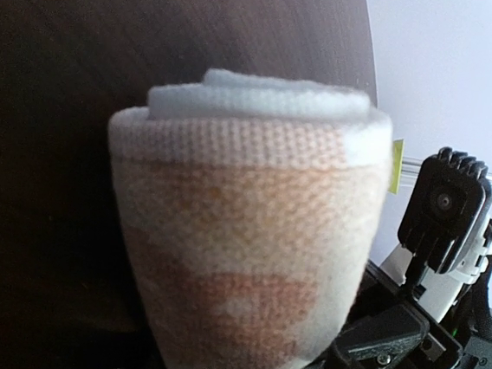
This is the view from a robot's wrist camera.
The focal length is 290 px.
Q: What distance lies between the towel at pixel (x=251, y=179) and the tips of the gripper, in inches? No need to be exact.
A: approx 3in
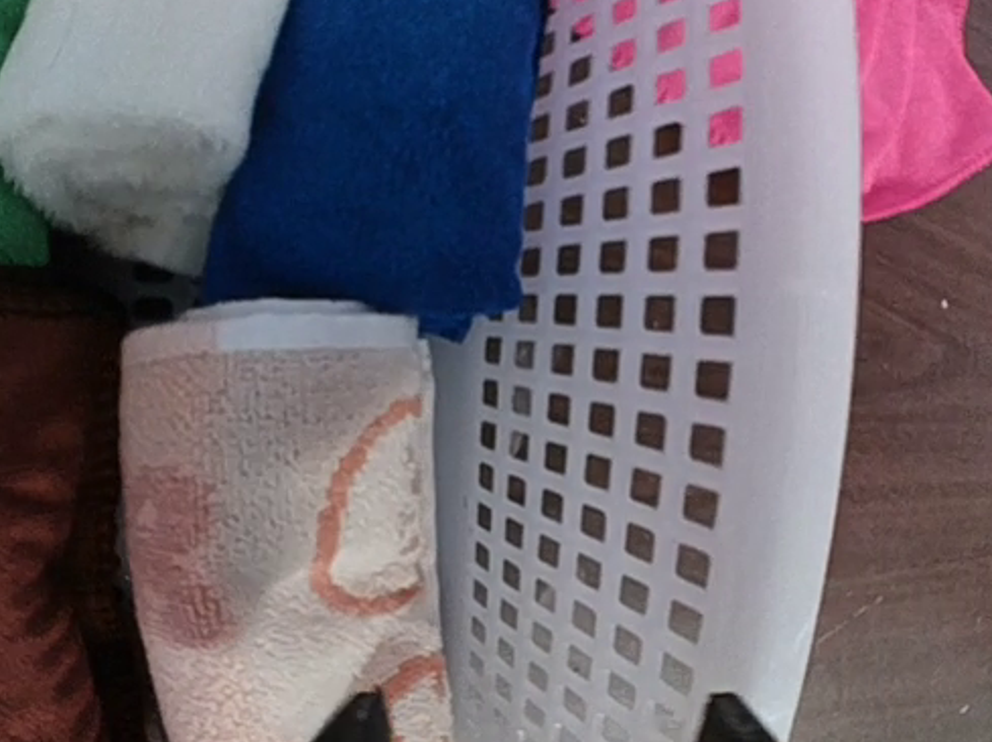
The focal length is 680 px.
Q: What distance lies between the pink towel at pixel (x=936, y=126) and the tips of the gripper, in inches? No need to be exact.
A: approx 10in
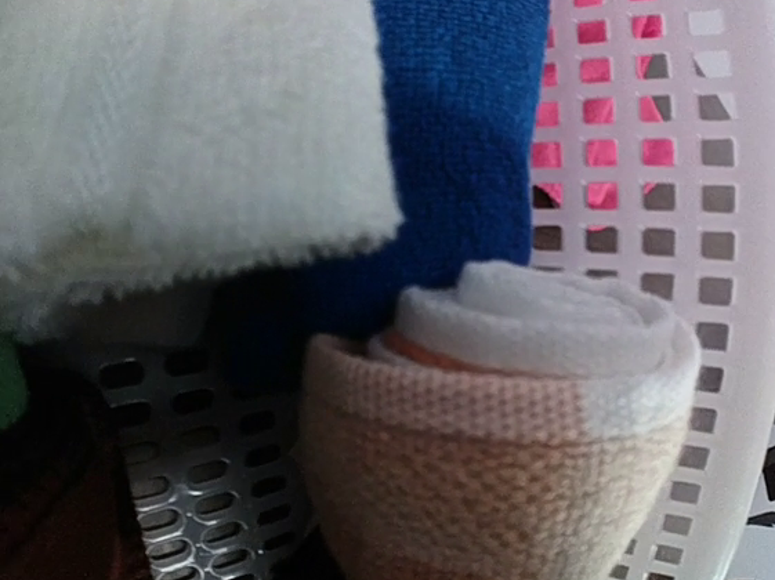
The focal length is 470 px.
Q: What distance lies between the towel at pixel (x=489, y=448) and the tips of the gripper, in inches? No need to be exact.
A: approx 2in
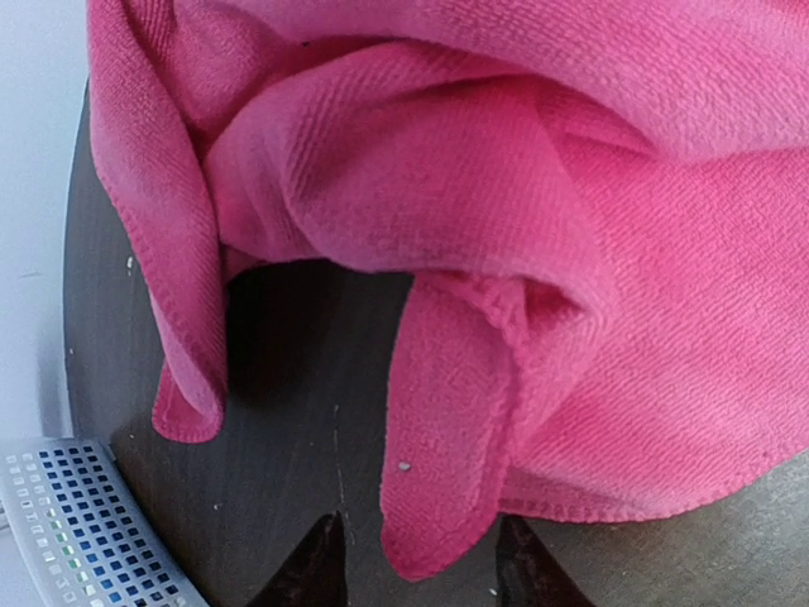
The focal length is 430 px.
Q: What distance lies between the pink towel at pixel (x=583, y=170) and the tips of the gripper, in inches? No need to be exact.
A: approx 4in
